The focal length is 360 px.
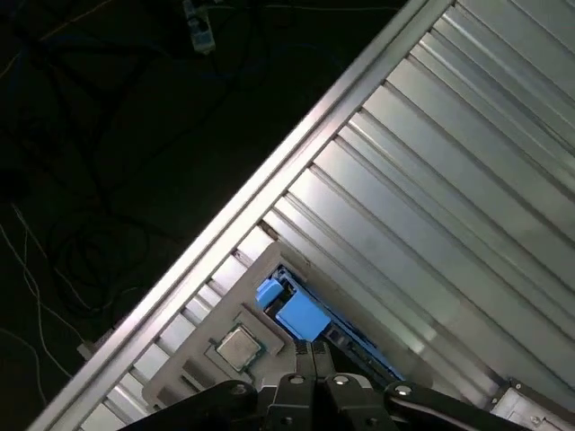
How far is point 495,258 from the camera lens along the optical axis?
371 millimetres

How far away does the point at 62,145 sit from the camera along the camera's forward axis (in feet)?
3.938

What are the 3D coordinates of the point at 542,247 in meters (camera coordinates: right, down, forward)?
(0.270, 0.029, 0.372)

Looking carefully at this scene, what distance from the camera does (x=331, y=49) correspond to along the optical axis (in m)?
1.243

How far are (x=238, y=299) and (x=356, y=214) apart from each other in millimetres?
149

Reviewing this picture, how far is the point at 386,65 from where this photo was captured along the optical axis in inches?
14.90

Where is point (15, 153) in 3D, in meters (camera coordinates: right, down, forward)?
(-0.928, -0.230, 1.199)

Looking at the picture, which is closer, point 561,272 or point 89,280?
point 561,272

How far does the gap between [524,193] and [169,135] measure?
3.584 ft

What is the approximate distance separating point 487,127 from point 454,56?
85mm

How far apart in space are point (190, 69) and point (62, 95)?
421mm

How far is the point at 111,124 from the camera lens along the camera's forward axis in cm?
120.4

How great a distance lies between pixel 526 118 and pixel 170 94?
3.649ft

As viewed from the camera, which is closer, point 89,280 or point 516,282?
point 516,282

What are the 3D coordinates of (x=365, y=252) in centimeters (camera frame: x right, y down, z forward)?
(8.1, 3.4, 36.9)

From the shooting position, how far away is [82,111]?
1202 millimetres

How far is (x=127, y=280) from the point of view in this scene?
1.187m

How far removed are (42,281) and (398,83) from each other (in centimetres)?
129.9

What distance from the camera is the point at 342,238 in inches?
14.59

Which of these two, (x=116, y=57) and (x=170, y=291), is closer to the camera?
(x=170, y=291)

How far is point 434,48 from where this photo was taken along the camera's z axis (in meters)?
0.382
